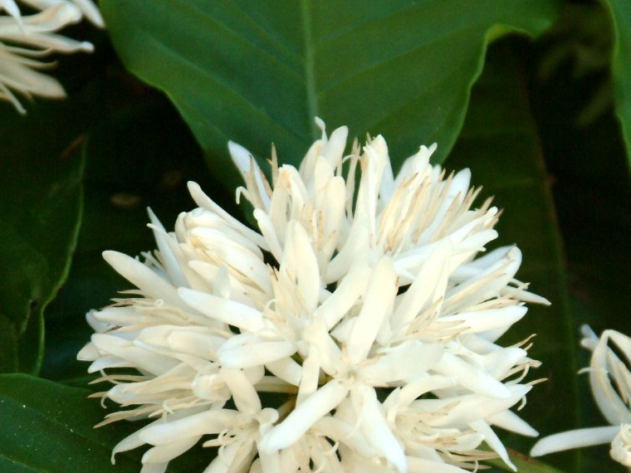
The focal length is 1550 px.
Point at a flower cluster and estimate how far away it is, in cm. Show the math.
Pixel: (323, 345)
Endpoints: (94, 370), (542, 302)
Apparent size = √((542 − 94)² + (370 − 302)²) = 453 px
Real size ≈ 5.8 cm
Distance from the camera = focal length × real size / apparent size = 1550 × 5.8 / 453 = 19.8 cm
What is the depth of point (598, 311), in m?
0.273
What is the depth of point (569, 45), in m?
0.317
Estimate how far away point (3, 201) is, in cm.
25.0
